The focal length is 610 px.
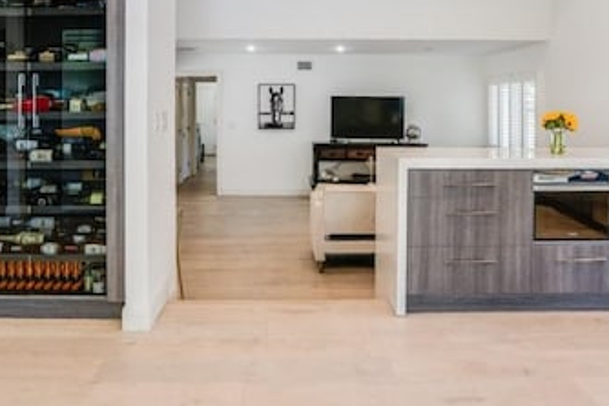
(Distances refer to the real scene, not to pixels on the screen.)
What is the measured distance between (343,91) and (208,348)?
24.3 feet

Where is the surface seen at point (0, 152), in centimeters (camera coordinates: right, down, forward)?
(-172, -29, 339)

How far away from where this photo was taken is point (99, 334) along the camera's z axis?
3.17 metres

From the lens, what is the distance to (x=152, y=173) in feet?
10.6

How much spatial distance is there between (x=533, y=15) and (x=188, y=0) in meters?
4.13

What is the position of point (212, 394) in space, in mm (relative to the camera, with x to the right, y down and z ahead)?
(-373, 757, 2536)

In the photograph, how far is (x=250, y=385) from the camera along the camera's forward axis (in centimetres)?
262

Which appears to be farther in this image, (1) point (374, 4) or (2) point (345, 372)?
(1) point (374, 4)

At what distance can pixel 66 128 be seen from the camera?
341cm

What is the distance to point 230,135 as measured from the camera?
32.1ft

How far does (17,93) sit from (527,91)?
676cm

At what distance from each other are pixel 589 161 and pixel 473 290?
3.13 ft

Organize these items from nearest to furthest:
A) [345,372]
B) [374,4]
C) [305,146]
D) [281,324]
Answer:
[345,372] → [281,324] → [374,4] → [305,146]

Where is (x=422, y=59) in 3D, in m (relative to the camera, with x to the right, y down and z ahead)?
(1.91, -2.37, 9.90)

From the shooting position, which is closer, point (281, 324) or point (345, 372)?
point (345, 372)

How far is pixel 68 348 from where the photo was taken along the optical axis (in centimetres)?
299

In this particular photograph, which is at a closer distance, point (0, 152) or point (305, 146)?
point (0, 152)

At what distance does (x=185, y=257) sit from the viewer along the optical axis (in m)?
5.88

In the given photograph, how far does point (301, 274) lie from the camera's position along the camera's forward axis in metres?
5.42

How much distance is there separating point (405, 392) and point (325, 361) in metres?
0.43

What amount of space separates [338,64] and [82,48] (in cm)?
683

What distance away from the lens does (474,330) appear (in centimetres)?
329

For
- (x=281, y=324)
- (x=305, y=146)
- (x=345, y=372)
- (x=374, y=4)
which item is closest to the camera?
(x=345, y=372)
